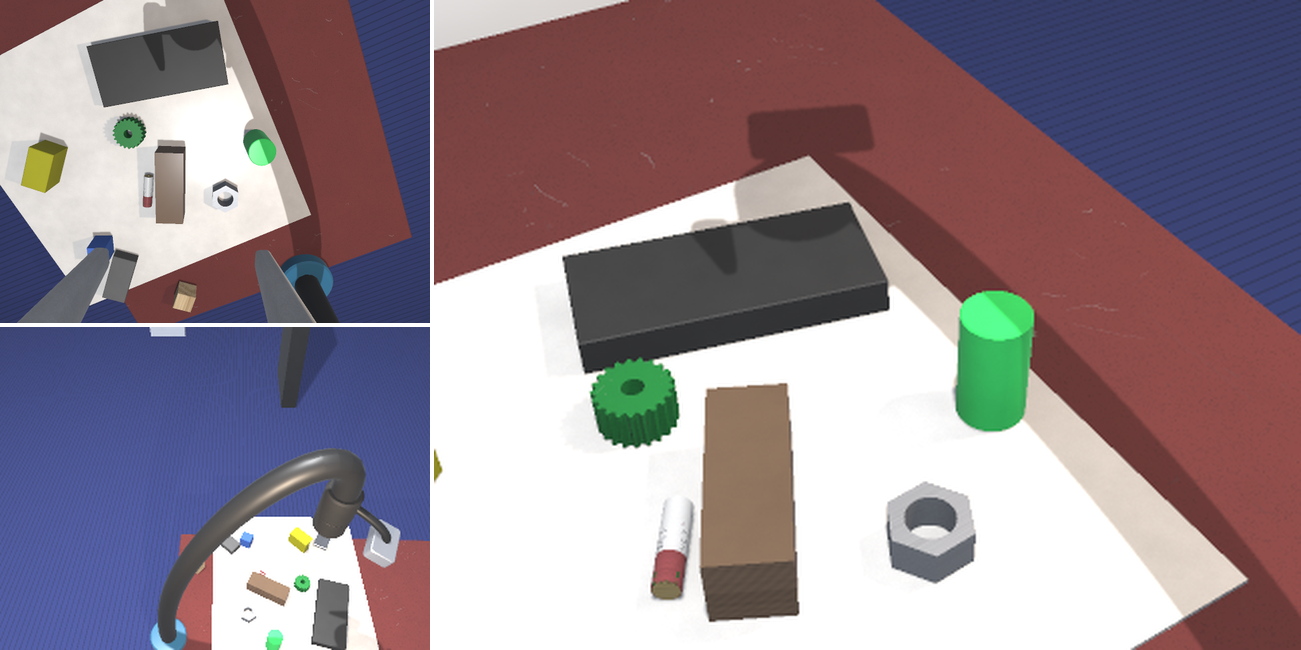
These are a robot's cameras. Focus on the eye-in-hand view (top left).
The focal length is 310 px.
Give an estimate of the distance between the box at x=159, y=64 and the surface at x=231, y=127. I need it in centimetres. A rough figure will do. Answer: 14
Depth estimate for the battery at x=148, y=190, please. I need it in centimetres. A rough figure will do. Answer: 47
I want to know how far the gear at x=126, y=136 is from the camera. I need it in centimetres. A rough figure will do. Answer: 44
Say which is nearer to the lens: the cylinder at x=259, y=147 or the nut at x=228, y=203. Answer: cylinder
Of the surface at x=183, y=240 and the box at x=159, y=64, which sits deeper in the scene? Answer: surface at x=183, y=240
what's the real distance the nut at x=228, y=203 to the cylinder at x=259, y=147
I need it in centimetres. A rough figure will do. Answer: 12
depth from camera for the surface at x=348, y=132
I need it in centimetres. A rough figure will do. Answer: 46
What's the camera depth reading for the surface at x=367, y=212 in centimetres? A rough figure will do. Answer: 50
